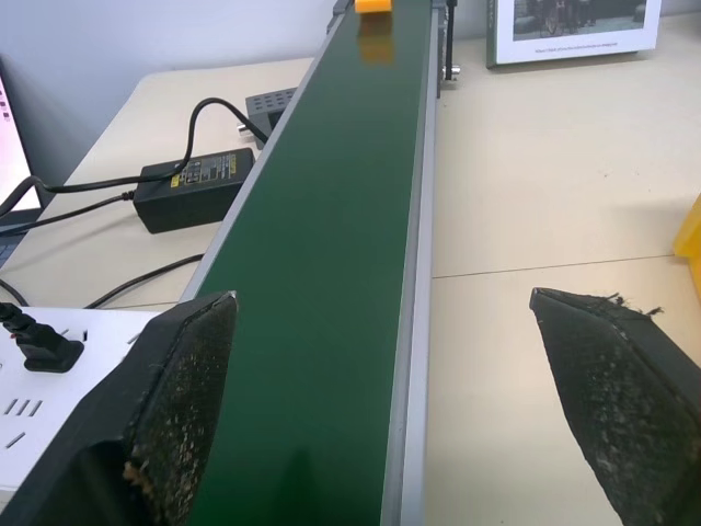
- The point at (213, 339) or the point at (448, 87): which one is farther away from the camera? Answer in a sentence.
- I think the point at (448, 87).
- What depth does the camera see the point at (145, 344) at, in cm? Answer in a sentence.
- The point at (145, 344) sits about 7.1 centimetres away.
- Who is nearer to the camera, the point at (127, 94) or the point at (285, 386)? Answer in a sentence.
- It looks like the point at (285, 386) is nearer.
- Looking at this photo, what's the depth of the point at (504, 53), in cm? Answer in a sentence.
- It's about 45.5 centimetres away.
- depth from camera for the point at (87, 304)
Answer in cm. Tell me briefly.
- About 30.1 centimetres.
- what is distance between the point at (87, 304) and the point at (285, 386)
Answer in cm. Tell me briefly.
- Looks like 23.0 centimetres.
